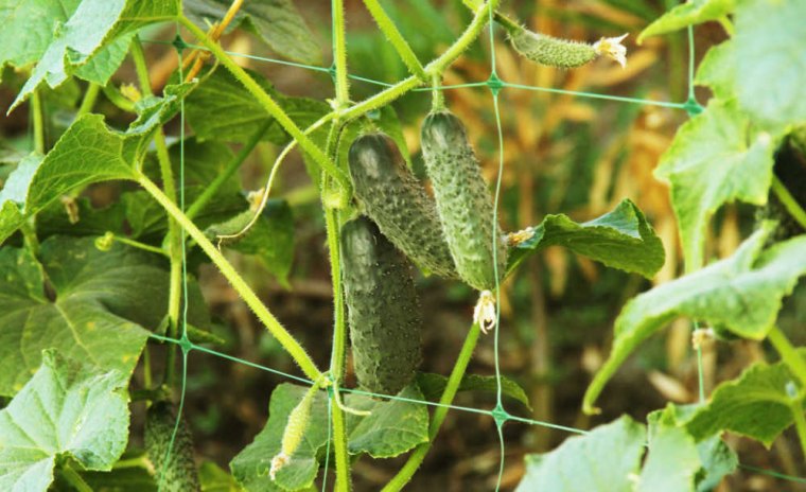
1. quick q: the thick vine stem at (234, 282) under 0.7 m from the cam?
No
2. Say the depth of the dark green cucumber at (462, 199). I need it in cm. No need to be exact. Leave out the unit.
97
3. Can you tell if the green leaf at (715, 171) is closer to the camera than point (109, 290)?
Yes
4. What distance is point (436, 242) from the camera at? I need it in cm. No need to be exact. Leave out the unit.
100
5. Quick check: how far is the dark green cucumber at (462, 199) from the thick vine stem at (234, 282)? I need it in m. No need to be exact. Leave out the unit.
0.17
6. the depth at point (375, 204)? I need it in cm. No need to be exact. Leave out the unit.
102
